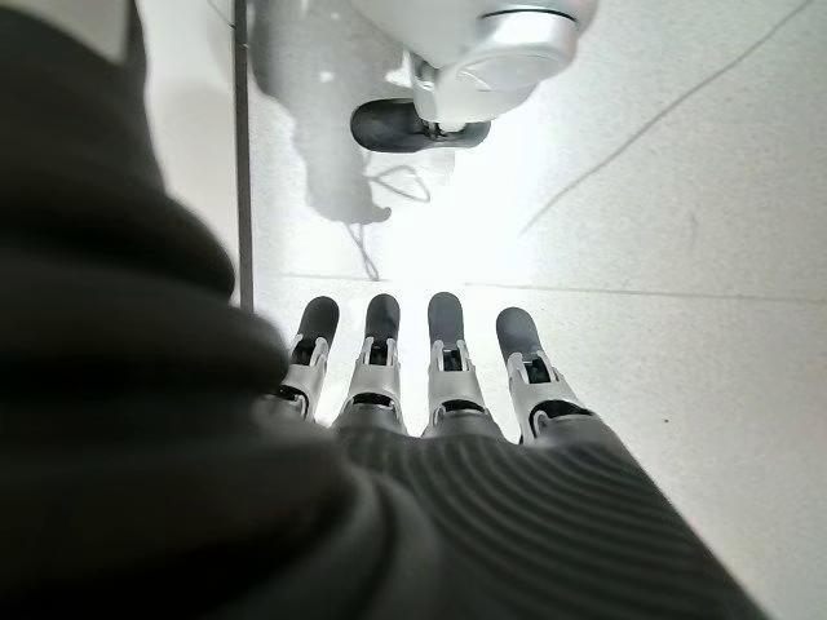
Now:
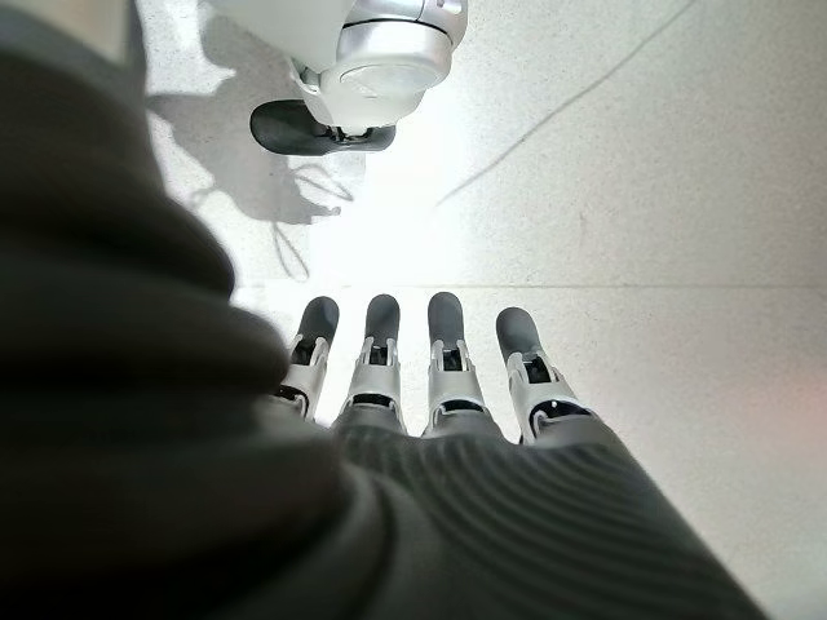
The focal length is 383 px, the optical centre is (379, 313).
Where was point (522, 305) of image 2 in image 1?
[616, 311]
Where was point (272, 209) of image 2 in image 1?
[362, 205]
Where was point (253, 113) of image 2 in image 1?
[355, 112]
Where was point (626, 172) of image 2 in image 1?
[748, 171]
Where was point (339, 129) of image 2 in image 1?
[436, 126]
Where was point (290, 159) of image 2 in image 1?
[382, 156]
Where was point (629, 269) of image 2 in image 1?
[746, 278]
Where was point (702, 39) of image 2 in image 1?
out of view
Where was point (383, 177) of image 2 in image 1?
[473, 174]
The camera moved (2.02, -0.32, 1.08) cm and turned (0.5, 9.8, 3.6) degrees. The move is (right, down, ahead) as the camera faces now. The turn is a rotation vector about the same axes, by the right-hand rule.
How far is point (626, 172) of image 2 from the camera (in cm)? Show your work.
In image 1: (748, 171)
Lens distortion: small
Without the rotation = (748, 171) rotated by (-0.5, -9.8, -3.6) degrees = (630, 175)
Parallax in x = 630 − 626 = 4 px, too small to triangulate
Depth by eye ≈ 56.5 cm
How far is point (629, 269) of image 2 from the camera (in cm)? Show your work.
In image 1: (746, 278)
Lens distortion: small
Without the rotation = (746, 278) rotated by (-0.5, -9.8, -3.6) degrees = (635, 268)
Parallax in x = 635 − 629 = 6 px, too small to triangulate
Depth by eye ≈ 59.1 cm
